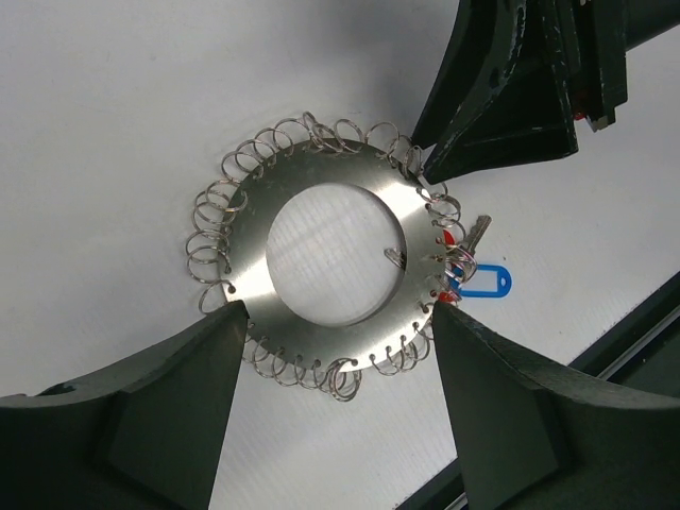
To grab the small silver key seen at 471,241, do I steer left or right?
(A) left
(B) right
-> (B) right
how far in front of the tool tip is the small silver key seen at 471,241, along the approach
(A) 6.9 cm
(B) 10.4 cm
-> (B) 10.4 cm
